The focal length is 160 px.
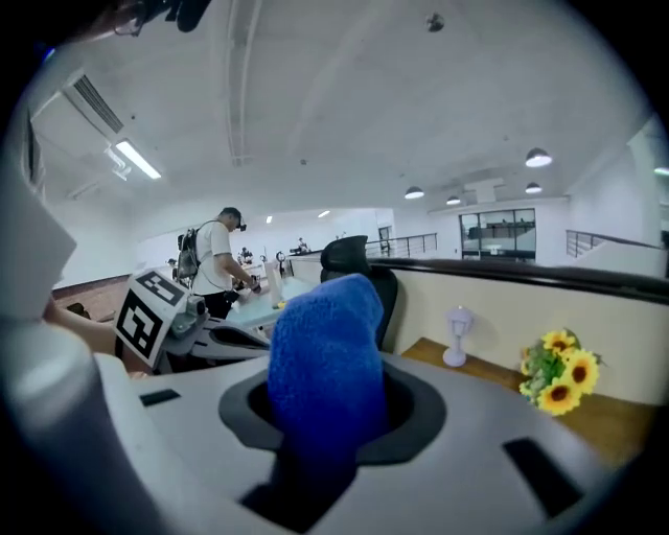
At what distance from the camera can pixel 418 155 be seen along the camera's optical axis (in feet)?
10.841

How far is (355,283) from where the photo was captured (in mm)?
105

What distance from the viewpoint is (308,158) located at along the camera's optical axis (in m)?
3.281

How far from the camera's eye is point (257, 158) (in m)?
2.912

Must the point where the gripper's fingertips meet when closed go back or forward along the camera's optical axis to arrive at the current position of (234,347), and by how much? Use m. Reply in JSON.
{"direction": "forward", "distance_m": 0.045}

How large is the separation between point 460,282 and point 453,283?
0.025 m

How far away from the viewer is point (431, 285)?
512mm

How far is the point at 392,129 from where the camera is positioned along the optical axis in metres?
2.506

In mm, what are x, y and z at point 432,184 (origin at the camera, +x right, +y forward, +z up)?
(3249, 4503, 2879)

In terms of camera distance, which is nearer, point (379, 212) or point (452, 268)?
point (452, 268)

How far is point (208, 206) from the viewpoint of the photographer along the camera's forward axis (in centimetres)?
278.2

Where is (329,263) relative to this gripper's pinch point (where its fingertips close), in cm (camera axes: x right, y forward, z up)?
(-2.9, 74.0, 8.1)

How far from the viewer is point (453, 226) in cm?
544.7

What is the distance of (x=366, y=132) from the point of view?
8.606 ft

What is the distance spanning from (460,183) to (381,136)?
3572 mm

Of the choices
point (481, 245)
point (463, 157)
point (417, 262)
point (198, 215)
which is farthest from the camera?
point (481, 245)

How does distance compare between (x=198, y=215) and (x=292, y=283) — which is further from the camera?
(x=198, y=215)

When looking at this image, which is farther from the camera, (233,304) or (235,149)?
(235,149)

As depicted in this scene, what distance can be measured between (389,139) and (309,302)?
416.9cm

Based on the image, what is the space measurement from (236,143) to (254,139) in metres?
0.361

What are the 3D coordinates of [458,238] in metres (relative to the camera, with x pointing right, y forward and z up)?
(4.918, 5.391, 1.225)

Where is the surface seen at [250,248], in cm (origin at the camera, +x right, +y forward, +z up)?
(-273.9, 462.9, 66.4)

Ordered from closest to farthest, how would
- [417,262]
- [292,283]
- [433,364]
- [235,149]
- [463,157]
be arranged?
[433,364] < [417,262] < [292,283] < [235,149] < [463,157]

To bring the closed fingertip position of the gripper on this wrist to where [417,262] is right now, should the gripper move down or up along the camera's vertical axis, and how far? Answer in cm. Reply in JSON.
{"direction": "up", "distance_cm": 7.8}

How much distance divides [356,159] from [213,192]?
3523 millimetres

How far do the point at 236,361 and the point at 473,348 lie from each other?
62.4 cm

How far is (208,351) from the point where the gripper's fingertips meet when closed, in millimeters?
133
